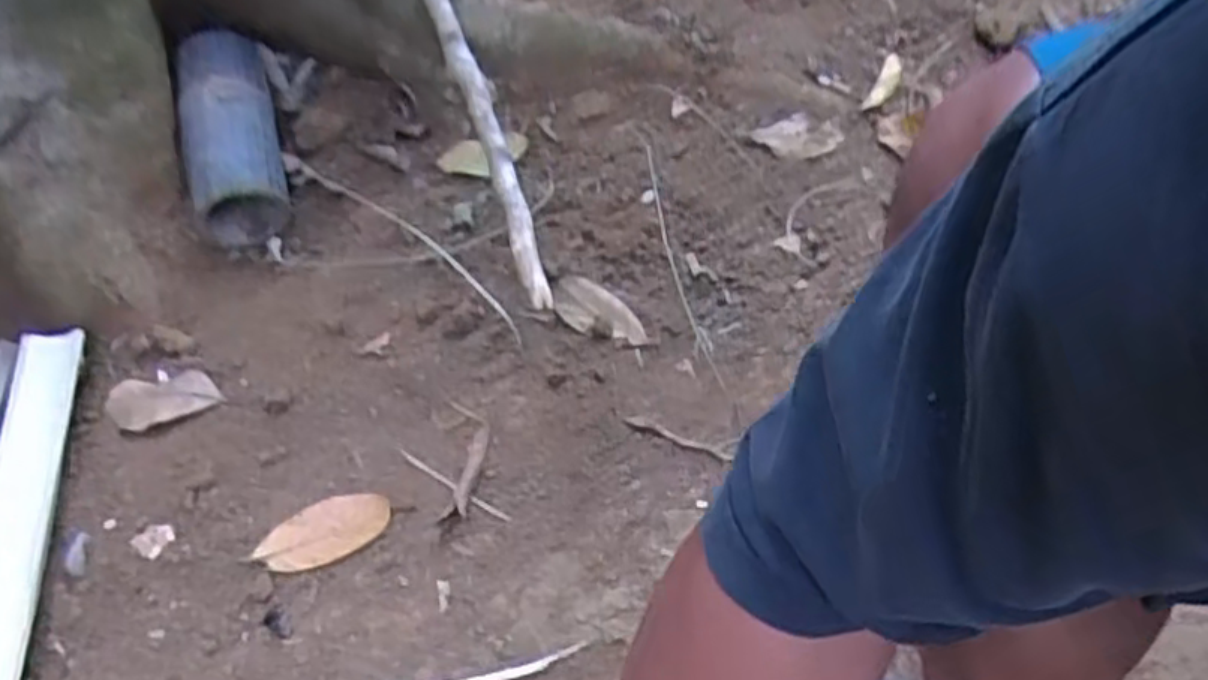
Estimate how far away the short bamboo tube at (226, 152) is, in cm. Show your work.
Endpoints: (209, 31), (246, 246)
Physical size ≈ 22.7 cm
Size in pixels = √((246 - 209)² + (246 - 31)²) = 218 px
Focal length ≈ 990 px
Depth = focal length · physical size / size in pixels = 990 · 22.7 / 218 = 103.1 cm
